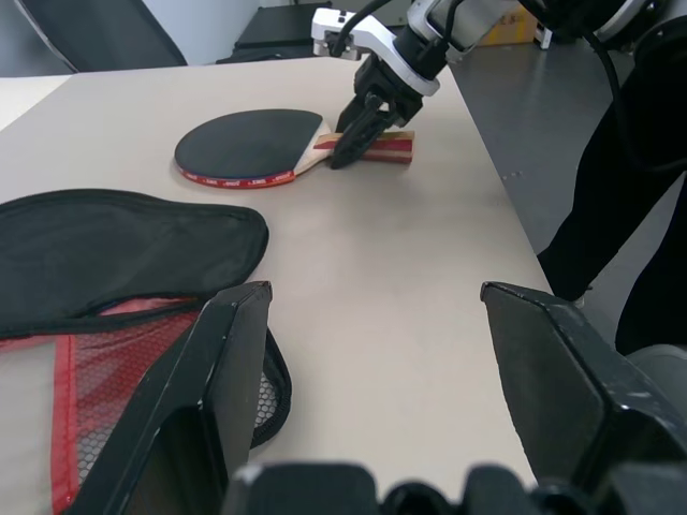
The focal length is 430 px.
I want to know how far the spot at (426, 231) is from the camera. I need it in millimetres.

Maybe 349 millimetres.

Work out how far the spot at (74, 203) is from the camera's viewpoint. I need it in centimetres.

Depth: 41.4 centimetres.

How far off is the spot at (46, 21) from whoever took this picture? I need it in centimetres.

80.1 centimetres.

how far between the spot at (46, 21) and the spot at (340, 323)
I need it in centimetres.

Best guess: 91.2 centimetres.

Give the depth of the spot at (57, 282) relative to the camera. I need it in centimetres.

Approximately 32.9 centimetres.

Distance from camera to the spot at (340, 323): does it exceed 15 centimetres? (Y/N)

Y.

